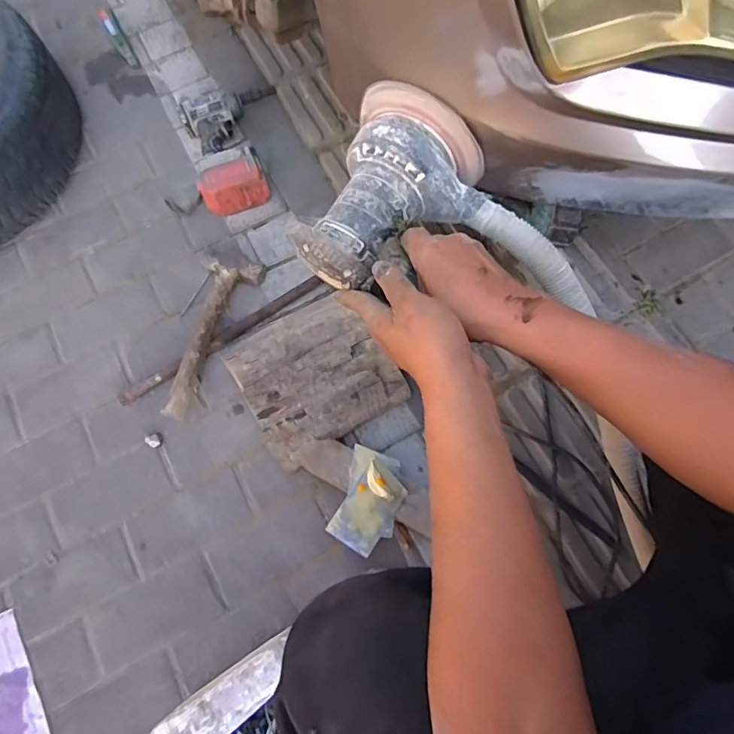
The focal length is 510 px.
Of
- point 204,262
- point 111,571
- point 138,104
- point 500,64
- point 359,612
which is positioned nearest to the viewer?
point 359,612

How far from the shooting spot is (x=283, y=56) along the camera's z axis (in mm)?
1118

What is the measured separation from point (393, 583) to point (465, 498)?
85mm

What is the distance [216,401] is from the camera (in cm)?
87.6

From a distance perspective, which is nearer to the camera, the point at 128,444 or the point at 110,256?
the point at 128,444

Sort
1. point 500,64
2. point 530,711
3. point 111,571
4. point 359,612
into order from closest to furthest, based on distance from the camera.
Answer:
1. point 530,711
2. point 359,612
3. point 500,64
4. point 111,571

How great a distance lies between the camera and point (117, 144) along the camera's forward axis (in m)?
1.060

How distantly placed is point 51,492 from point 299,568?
427 mm

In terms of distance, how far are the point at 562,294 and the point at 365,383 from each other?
38.1 centimetres

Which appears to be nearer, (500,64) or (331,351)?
(500,64)

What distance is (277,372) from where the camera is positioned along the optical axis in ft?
2.686

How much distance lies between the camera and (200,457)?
847 mm

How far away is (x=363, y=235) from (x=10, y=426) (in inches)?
29.67

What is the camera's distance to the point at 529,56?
0.408 metres

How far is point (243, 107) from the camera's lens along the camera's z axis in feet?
3.428

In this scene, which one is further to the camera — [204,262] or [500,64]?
[204,262]

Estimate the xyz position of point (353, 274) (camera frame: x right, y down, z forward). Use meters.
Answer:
(-0.013, -0.088, 0.487)

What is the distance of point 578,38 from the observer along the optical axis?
0.434 m

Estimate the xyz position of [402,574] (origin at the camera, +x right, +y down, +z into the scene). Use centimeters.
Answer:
(2.7, 15.7, 38.3)

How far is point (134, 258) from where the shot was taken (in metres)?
0.962

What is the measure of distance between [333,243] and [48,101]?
2.665ft

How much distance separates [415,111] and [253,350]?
1.549 ft

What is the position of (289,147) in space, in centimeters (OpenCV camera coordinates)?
(-15.9, -45.0, 103.8)
